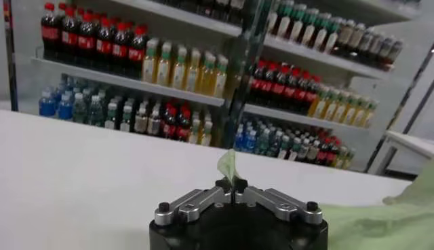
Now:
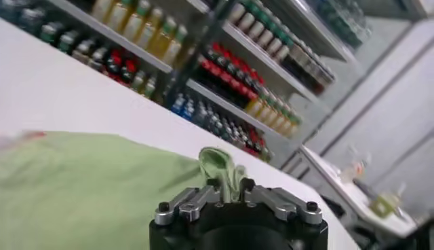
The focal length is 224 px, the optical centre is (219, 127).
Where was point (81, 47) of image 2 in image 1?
[140, 110]
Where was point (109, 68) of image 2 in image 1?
[168, 121]
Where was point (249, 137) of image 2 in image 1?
[321, 140]
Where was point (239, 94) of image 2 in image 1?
[297, 101]
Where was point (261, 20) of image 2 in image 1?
[300, 19]
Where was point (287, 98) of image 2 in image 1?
[347, 85]
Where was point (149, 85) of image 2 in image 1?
[207, 123]
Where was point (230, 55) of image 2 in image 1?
[276, 65]
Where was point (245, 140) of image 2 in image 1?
[318, 145]
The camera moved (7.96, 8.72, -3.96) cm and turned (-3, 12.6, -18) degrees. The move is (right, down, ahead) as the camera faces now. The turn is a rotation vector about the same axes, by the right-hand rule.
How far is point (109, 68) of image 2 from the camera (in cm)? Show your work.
Same point in image 1: (168, 121)
Lens distortion: small
With the camera's turn undone = (168, 121) rotated by (3, -12.6, 18) degrees = (120, 84)
Parallax in y = 84 − 68 = 16 px
Pixels from centre = 84 − 127 = -43 px
Depth = (focal length × move down − pixels from centre × move ahead) ÷ parallax = (224 × 8.72 − (-43) × (-3.96)) ÷ 16 = (1953.28 − 170.28) ÷ 16 = 1783 ÷ 16 = 111.4 cm
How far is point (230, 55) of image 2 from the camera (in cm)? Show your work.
Same point in image 1: (276, 65)
Lens distortion: small
With the camera's turn undone = (276, 65) rotated by (3, -12.6, 18) degrees = (244, 68)
Parallax in x = 244 − 230 = 14 px
Pixels from centre = 244 − 219 = 25 px
Depth = (focal length × move right − pixels from centre × move ahead) ÷ parallax = (224 × 7.96 − 25 × (-3.96)) ÷ 14 = (1783.04 − (-99)) ÷ 14 = 1882.04 ÷ 14 = 134.4 cm
